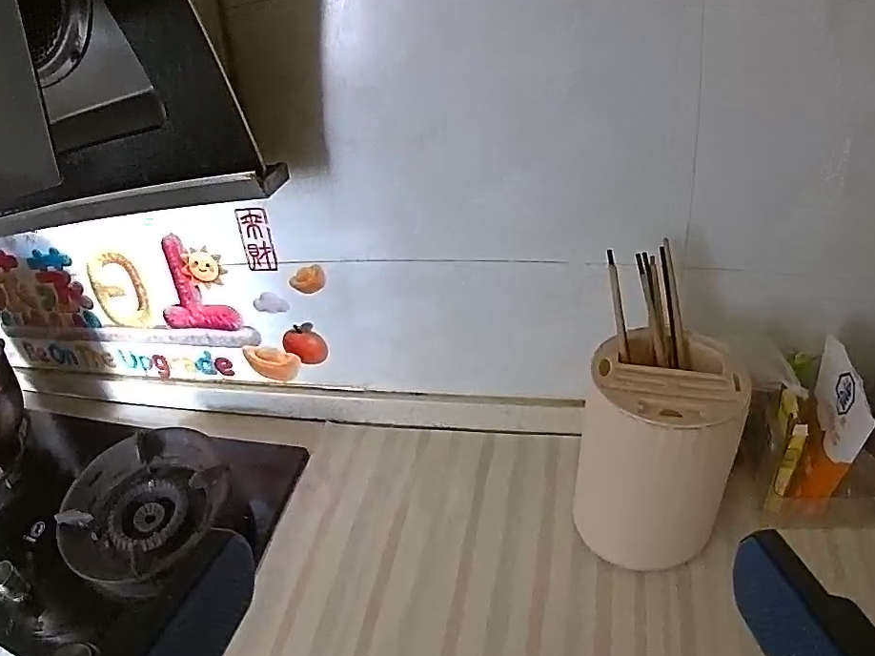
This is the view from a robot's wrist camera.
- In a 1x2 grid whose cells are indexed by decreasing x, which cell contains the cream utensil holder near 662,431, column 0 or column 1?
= column 0
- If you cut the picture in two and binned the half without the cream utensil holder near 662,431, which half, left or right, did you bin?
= left
